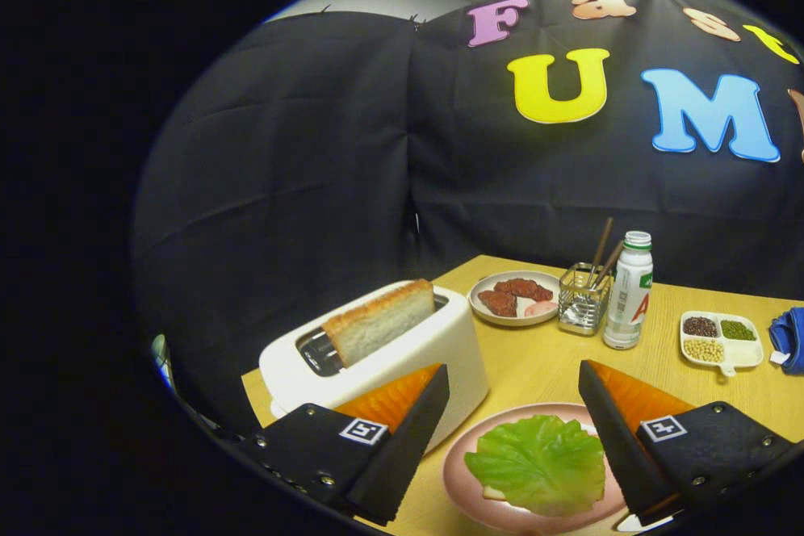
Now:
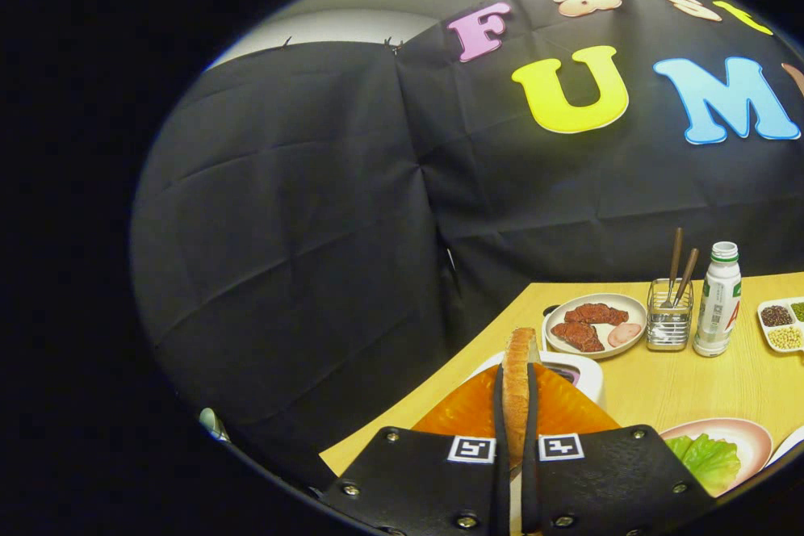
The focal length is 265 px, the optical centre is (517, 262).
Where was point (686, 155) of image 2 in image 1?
[649, 159]
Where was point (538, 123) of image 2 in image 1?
[517, 109]
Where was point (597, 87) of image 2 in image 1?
[580, 85]
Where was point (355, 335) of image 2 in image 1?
[313, 278]
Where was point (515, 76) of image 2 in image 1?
[510, 65]
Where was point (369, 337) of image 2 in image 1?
[324, 283]
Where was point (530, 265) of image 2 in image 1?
[485, 239]
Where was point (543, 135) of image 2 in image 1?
[520, 121]
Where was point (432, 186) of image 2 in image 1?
[413, 153]
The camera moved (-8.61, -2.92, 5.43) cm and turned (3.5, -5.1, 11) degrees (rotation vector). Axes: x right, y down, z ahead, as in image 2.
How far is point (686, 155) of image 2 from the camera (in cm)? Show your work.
Match in image 1: (649, 159)
Lens distortion: too large to triangulate
Depth by eye ≈ 49.6 cm
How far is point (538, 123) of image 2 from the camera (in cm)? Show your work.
Match in image 1: (517, 109)
Lens distortion: too large to triangulate
Depth by eye ≈ 63.6 cm
